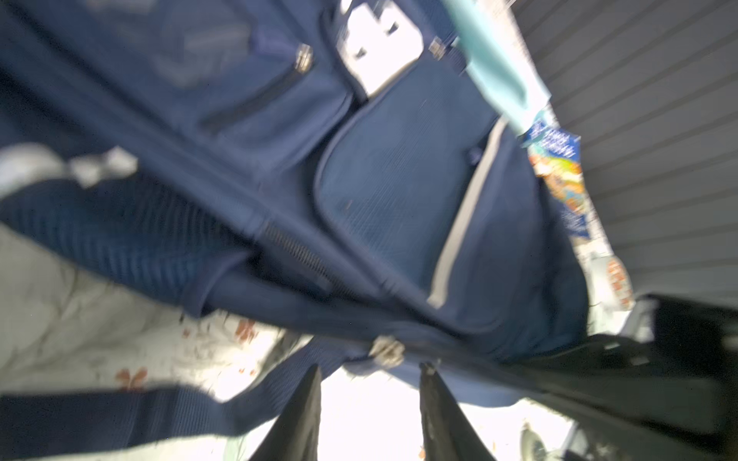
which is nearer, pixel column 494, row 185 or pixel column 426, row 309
pixel column 426, row 309
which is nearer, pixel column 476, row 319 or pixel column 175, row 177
pixel column 175, row 177
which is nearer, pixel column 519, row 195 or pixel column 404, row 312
pixel column 404, row 312
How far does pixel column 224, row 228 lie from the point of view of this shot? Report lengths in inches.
4.7 inches
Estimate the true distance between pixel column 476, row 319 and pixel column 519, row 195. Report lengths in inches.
5.2 inches
